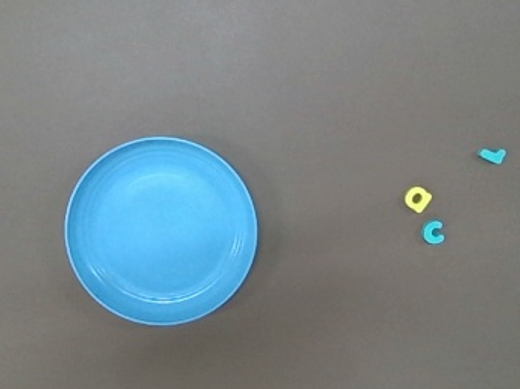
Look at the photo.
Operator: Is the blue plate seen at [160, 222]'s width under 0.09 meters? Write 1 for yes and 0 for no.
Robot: 0
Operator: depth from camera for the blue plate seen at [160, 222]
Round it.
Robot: 0.62 meters.
